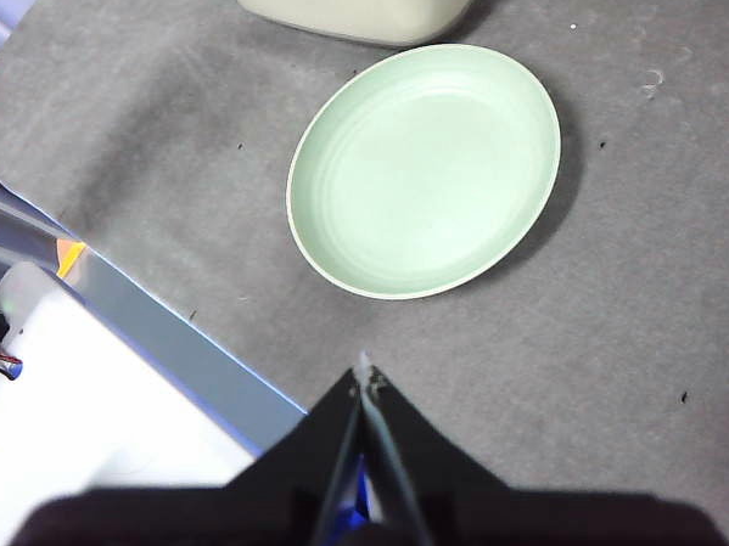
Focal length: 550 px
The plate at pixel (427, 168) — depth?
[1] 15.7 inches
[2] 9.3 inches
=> 1
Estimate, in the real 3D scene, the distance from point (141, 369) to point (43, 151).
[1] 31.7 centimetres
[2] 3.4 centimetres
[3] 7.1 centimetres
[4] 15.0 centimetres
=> 1
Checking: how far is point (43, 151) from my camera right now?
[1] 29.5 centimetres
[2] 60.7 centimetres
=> 2
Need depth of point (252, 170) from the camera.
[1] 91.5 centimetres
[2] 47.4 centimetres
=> 2
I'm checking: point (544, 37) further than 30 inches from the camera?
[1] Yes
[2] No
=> 2
